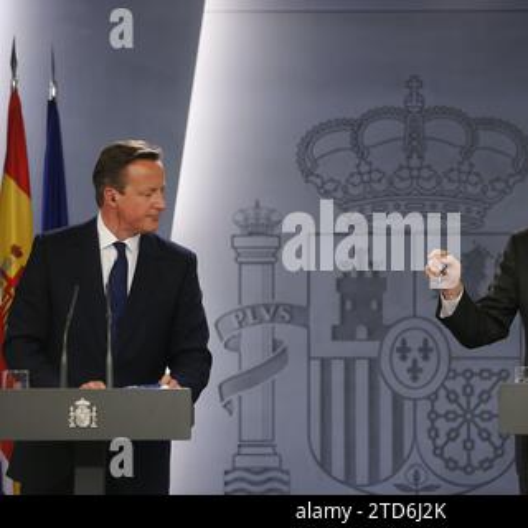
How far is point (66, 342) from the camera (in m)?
7.594
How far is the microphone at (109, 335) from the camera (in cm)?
756.2
